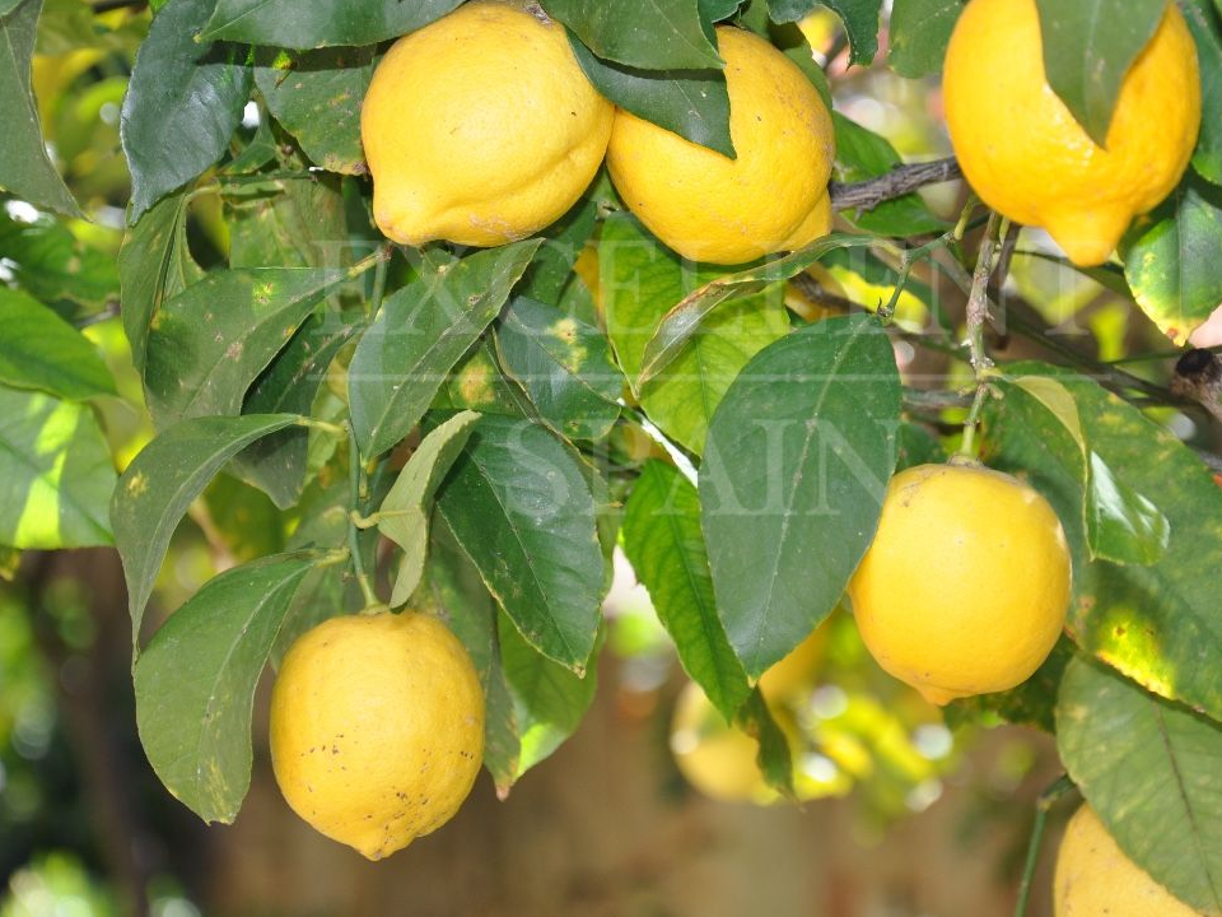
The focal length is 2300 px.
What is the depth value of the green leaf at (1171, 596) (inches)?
About 26.6 in.

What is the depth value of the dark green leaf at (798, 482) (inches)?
About 24.3 in.

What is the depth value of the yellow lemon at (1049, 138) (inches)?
About 21.9 in.

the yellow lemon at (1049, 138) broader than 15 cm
Nope.

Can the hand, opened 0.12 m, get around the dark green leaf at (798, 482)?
Yep.

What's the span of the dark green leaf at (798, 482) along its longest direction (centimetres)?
About 9.8 cm.

